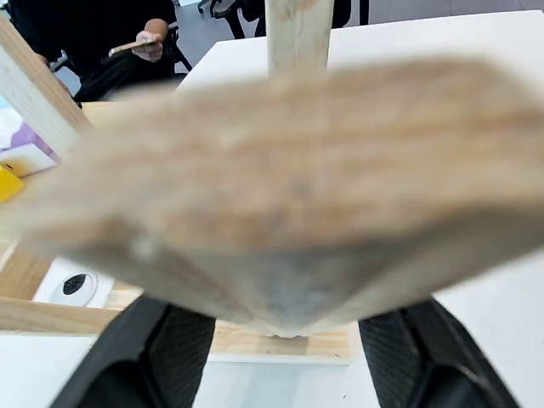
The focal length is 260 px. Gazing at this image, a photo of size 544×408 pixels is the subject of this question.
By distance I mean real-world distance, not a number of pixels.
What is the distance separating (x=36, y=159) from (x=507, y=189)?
71.4cm

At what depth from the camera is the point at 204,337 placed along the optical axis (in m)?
0.078

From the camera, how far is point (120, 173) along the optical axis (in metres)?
0.049

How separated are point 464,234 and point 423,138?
0.017m

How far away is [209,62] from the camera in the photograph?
0.613 meters

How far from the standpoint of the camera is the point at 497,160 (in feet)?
0.130

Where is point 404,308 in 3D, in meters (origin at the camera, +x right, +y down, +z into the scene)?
(0.030, 0.020, 0.063)

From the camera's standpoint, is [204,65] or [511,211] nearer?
[511,211]

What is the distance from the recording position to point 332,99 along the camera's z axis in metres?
0.052

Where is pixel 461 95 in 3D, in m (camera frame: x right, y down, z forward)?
(0.034, -0.024, 0.048)

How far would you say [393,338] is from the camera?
63mm

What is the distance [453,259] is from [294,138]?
0.034 metres

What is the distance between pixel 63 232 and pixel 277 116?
0.042 m

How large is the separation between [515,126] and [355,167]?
0.092ft

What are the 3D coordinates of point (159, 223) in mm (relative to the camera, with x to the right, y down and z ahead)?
(-20, 0, 42)

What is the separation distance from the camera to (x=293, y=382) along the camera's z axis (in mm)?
207

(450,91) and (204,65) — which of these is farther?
(204,65)

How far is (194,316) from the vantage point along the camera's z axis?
7.1 centimetres

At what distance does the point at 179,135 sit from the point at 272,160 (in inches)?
0.77

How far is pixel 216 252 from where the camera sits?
0.042 meters

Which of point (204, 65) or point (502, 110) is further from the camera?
point (204, 65)
